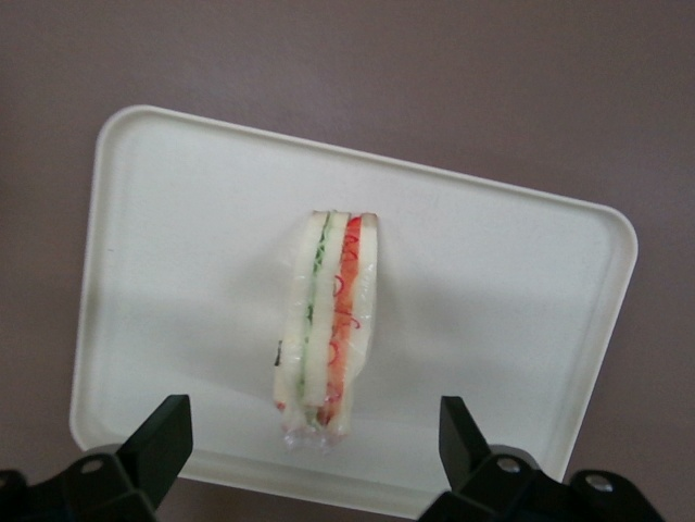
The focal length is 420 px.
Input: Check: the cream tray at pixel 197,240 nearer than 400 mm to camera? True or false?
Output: True.
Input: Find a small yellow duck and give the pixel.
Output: I can't tell, because I don't see any small yellow duck.
